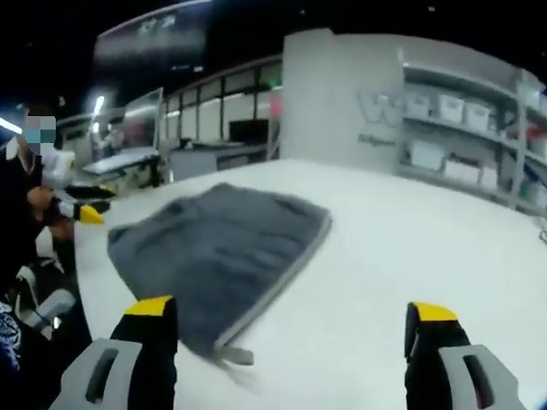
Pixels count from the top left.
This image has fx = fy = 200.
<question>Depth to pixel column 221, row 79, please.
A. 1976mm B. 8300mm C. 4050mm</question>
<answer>C.</answer>
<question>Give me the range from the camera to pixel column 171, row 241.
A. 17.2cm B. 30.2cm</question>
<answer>B.</answer>
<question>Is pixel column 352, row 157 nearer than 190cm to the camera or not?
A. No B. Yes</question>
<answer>A.</answer>
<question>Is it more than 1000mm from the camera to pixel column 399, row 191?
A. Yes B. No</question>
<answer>B.</answer>
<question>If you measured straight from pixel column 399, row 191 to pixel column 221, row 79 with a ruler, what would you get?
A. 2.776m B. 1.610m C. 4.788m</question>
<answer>C.</answer>
